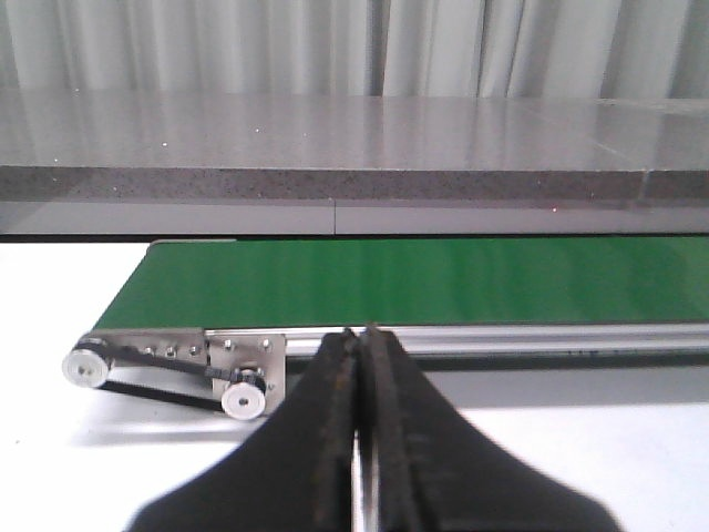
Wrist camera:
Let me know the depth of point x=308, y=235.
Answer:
~69.0 centimetres
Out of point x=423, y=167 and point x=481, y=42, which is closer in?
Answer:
point x=423, y=167
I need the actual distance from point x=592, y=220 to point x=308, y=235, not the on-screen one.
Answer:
~36.0 centimetres
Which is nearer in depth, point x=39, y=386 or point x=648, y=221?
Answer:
point x=39, y=386
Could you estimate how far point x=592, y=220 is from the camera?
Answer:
~69.1 centimetres
